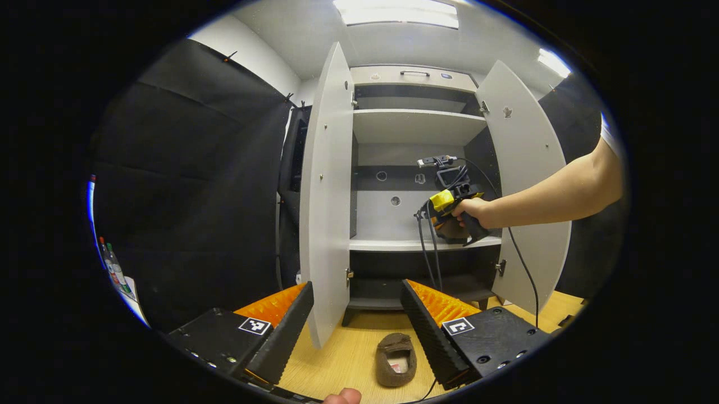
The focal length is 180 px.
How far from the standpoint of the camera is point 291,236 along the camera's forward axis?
1.038 metres

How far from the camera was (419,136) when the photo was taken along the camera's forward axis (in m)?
0.650

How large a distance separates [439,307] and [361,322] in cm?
54.6

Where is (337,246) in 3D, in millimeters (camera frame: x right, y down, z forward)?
(-43, 98, 369)

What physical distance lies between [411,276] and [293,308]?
691 millimetres

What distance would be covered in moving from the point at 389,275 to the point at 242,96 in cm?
132.3

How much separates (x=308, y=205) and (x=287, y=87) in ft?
9.128

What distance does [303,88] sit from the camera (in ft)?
7.318

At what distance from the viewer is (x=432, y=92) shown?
0.531 meters

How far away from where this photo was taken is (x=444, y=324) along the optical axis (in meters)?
0.069

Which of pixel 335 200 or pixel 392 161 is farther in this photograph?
pixel 392 161

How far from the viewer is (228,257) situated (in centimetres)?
68.0

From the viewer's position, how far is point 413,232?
2.264ft

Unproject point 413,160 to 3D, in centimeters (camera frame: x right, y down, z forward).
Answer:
(23.4, -21.3, 71.0)

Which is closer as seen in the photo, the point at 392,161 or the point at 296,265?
the point at 392,161

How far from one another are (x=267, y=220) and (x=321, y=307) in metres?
0.860

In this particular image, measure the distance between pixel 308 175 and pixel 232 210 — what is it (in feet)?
2.447

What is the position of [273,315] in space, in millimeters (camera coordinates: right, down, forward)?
(-56, 83, 88)

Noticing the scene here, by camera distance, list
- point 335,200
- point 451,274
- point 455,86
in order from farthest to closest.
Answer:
point 451,274
point 455,86
point 335,200

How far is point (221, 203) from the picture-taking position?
67.0cm

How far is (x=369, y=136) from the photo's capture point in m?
0.684

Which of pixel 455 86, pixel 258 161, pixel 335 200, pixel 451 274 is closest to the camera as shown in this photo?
pixel 335 200

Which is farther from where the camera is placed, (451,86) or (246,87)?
(246,87)
